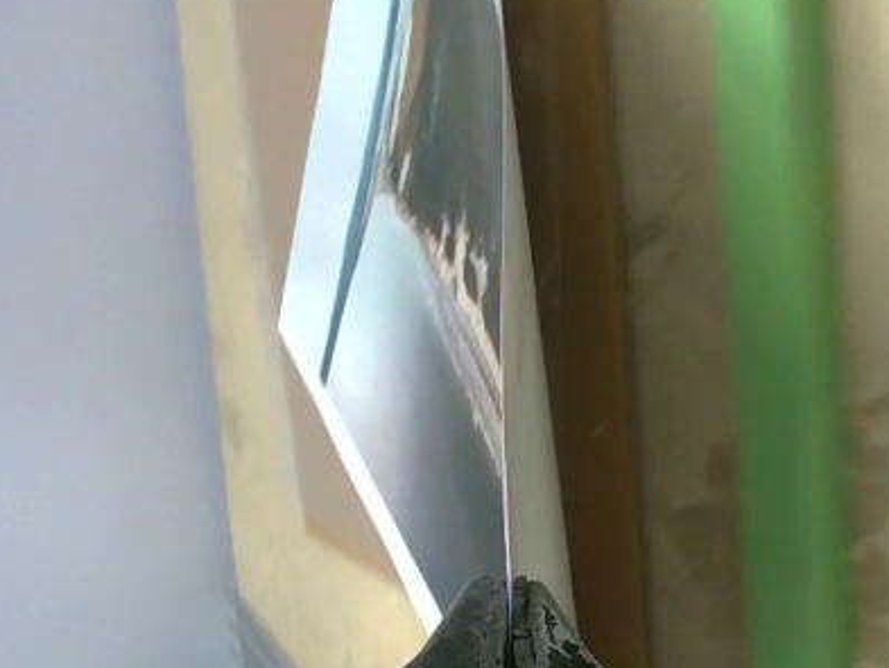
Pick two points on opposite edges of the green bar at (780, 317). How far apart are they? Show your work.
Physical size ≈ 2.3 cm
Endpoints: (730, 320), (836, 314)
Size in the image = √((836 − 730)² + (320 − 314)²) = 106 px
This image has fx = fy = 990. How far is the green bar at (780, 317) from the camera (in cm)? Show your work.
Distance from the camera = focal length × physical size / size in the image = 990 × 2.3 / 106 = 21.5 cm
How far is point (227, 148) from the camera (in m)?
0.57
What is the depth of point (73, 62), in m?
0.60
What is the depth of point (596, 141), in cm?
27.9
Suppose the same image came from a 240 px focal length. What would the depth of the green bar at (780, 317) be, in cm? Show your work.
Distance from the camera = focal length × physical size / size in the image = 240 × 2.3 / 106 = 5.2 cm
